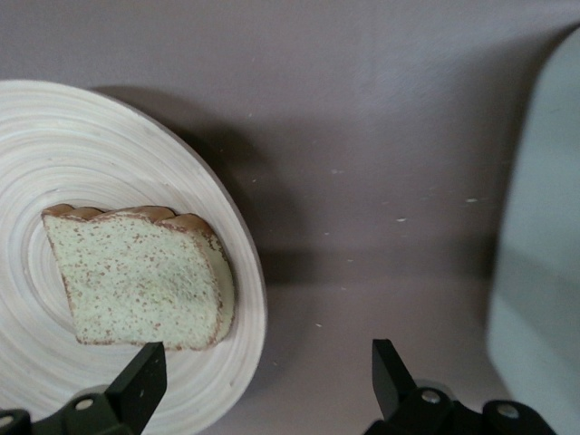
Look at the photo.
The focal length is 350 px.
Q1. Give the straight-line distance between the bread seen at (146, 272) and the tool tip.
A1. About 0.132 m straight-line.

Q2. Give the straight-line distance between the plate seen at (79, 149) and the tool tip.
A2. About 0.192 m straight-line.

